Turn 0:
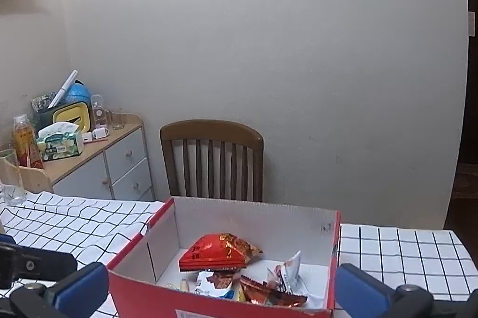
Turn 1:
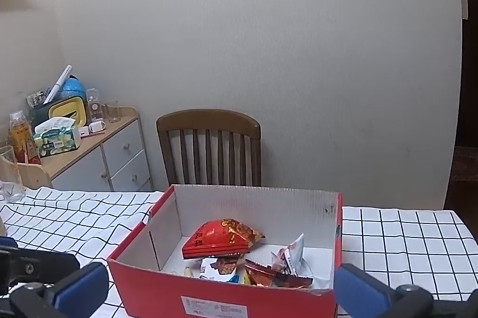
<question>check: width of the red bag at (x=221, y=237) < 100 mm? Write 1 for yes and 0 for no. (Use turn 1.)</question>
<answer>1</answer>
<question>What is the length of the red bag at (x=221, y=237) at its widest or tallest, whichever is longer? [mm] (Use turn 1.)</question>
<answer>121 mm</answer>
